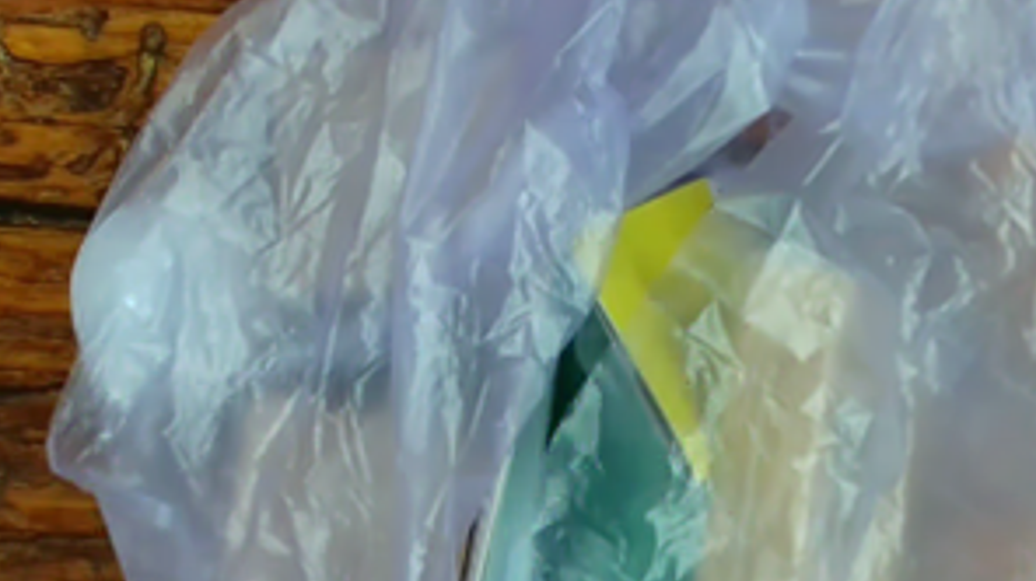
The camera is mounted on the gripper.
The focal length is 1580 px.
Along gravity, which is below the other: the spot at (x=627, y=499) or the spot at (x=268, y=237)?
The spot at (x=268, y=237)
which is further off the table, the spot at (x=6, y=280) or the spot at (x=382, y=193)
The spot at (x=382, y=193)
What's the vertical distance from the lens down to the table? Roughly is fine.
Around 17 in
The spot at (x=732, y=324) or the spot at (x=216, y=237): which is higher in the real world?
The spot at (x=732, y=324)
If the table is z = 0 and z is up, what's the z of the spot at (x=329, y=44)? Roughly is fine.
Around 3 in
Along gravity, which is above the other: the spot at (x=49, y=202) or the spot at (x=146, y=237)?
The spot at (x=146, y=237)
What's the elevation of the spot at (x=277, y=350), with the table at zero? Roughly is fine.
Around 3 in
